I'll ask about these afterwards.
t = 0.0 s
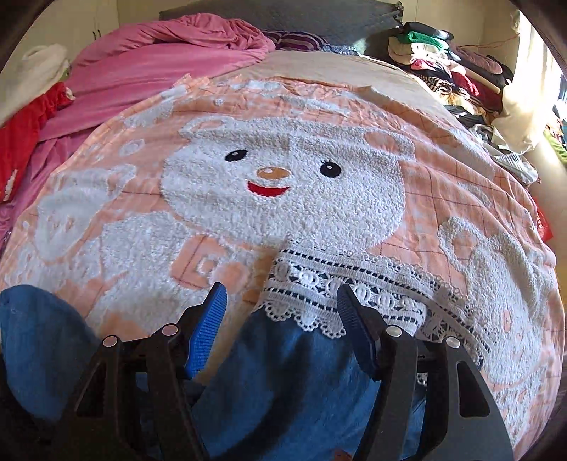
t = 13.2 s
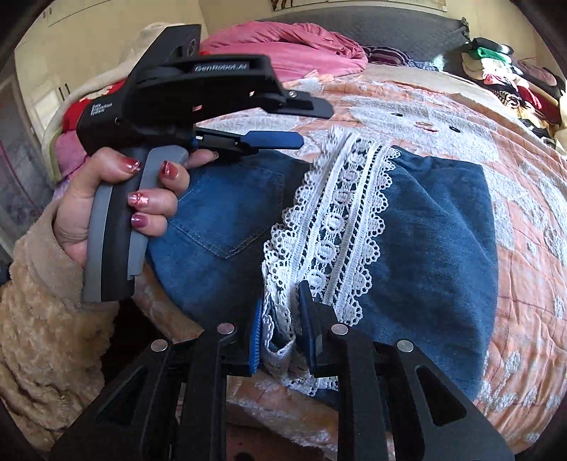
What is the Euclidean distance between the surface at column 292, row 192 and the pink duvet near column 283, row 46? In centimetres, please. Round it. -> The surface at column 292, row 192 and the pink duvet near column 283, row 46 are 75 cm apart.
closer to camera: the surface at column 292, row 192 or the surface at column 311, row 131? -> Comparing the surface at column 292, row 192 and the surface at column 311, row 131, the smaller distance from the camera belongs to the surface at column 292, row 192.
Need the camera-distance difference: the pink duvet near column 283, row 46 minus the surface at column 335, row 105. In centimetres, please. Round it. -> The camera's distance to the pink duvet near column 283, row 46 is greater than its distance to the surface at column 335, row 105 by 18 cm.
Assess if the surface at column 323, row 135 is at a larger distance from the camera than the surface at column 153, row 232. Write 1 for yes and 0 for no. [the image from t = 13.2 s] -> 1
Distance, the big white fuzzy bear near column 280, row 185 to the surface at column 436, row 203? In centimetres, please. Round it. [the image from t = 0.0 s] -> The estimated distance from the surface at column 436, row 203 to the big white fuzzy bear near column 280, row 185 is 18 cm.
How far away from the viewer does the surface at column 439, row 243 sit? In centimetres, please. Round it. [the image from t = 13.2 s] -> The estimated depth of the surface at column 439, row 243 from the camera is 12 cm.
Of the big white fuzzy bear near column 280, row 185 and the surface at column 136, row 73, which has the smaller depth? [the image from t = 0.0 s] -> Looking at the big white fuzzy bear near column 280, row 185 and the surface at column 136, row 73, what sits nearer the lens is the big white fuzzy bear near column 280, row 185.
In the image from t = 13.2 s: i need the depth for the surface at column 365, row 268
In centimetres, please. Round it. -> The range from the camera to the surface at column 365, row 268 is 12 cm.
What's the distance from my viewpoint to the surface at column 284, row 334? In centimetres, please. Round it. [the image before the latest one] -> The surface at column 284, row 334 has a depth from the camera of 12 cm.
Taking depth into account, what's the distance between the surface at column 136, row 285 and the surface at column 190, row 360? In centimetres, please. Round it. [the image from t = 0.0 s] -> The actual distance between the surface at column 136, row 285 and the surface at column 190, row 360 is close to 13 cm.
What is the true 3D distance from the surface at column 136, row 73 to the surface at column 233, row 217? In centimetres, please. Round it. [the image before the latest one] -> distance from the surface at column 136, row 73 to the surface at column 233, row 217 is roughly 58 cm
